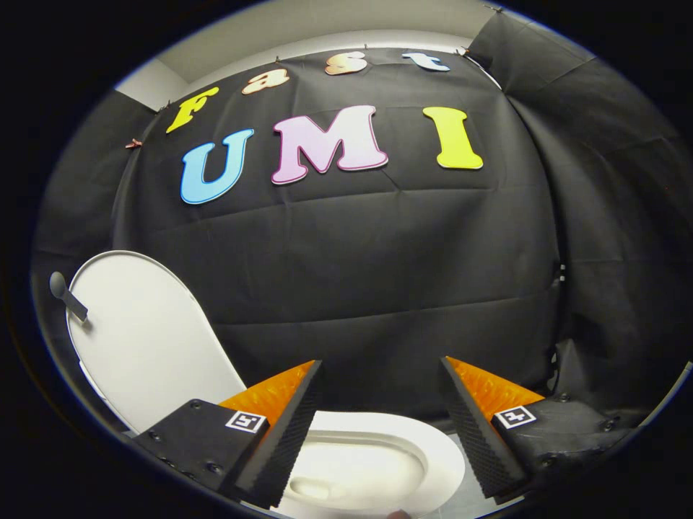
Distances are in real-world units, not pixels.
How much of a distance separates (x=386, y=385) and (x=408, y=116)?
1.028 meters

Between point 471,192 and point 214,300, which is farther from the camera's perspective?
point 214,300

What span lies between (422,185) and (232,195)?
0.594 meters

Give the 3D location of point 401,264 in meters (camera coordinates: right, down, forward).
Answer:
(0.152, 0.017, 0.631)

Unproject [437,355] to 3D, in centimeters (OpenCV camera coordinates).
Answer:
(27.5, 34.5, 62.7)

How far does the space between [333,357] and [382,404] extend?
278 mm

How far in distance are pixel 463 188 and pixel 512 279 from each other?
36.9 centimetres

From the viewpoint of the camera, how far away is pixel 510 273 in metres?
0.600

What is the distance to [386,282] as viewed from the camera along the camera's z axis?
0.636m

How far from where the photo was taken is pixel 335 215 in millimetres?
641

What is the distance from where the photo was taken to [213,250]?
67.6cm

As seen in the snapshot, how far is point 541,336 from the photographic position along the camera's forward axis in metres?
0.590

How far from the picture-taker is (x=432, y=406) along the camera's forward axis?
0.631m

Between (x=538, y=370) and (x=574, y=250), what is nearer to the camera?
(x=574, y=250)

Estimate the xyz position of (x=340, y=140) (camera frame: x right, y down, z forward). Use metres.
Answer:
(-0.033, -0.423, 0.632)

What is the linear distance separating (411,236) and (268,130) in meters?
0.644

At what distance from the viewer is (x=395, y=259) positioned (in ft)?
2.073

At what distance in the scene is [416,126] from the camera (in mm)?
614

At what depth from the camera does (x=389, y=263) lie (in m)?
0.633

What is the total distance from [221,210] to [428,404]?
1038 millimetres
